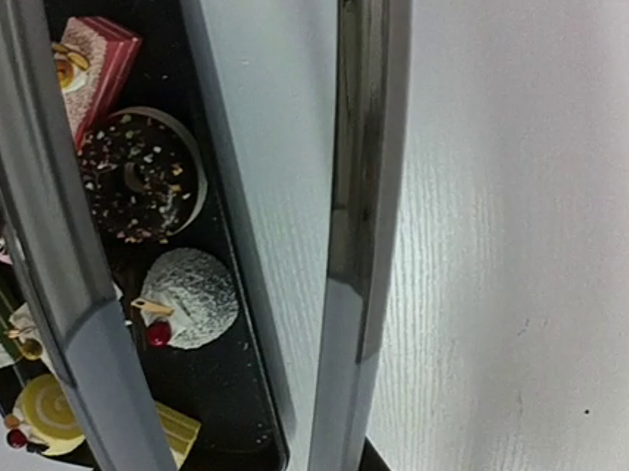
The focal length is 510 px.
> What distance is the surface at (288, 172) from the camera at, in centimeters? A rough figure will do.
25 centimeters
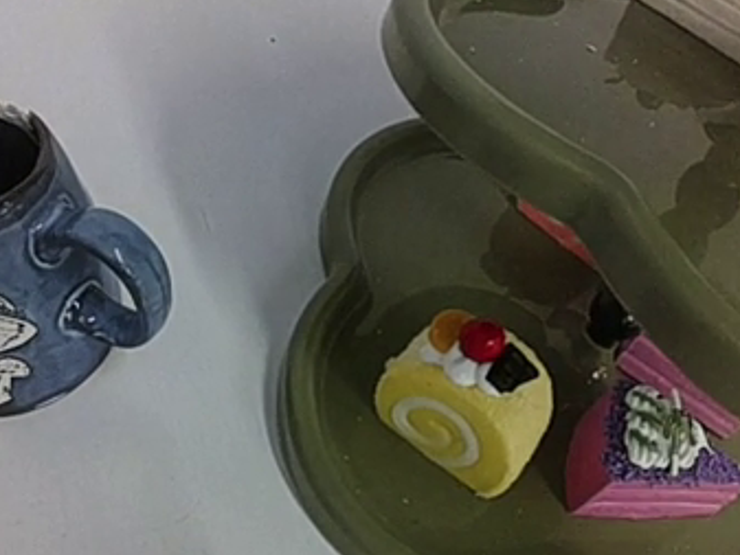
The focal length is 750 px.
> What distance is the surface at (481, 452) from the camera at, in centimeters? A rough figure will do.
25 centimeters
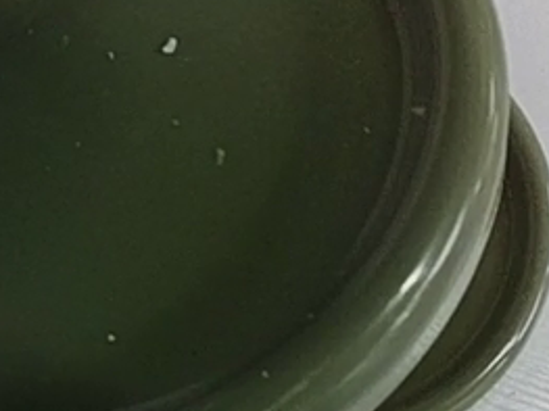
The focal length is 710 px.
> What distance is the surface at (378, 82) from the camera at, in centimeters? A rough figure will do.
11 centimeters
